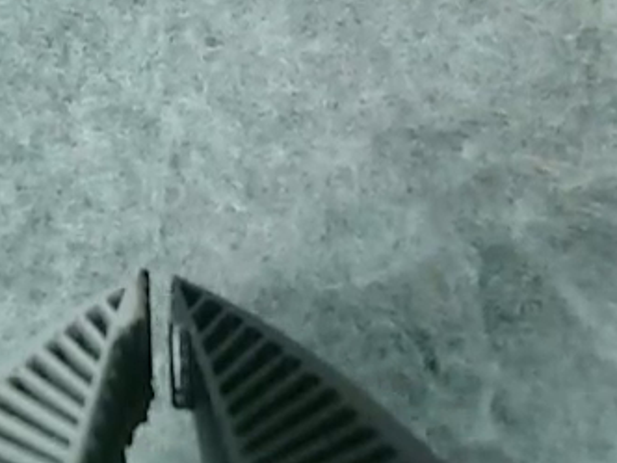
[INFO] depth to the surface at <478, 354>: 18 cm
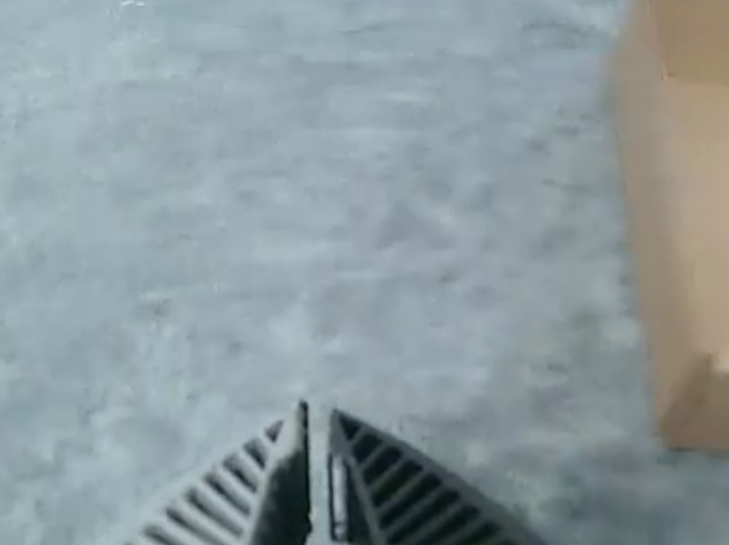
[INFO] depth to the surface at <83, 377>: 21 cm
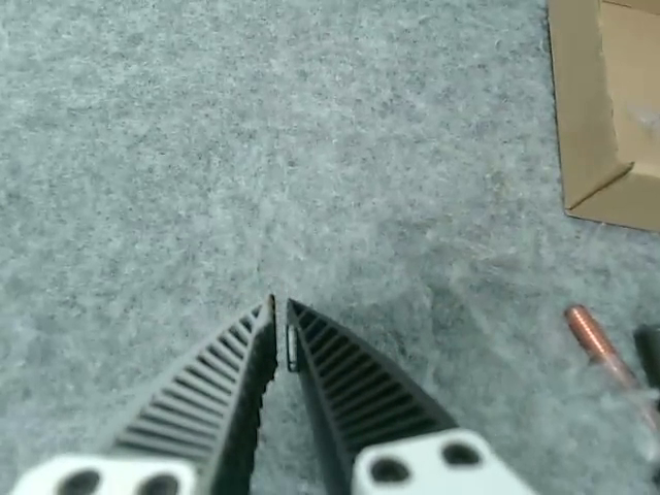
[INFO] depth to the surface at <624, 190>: 18 cm
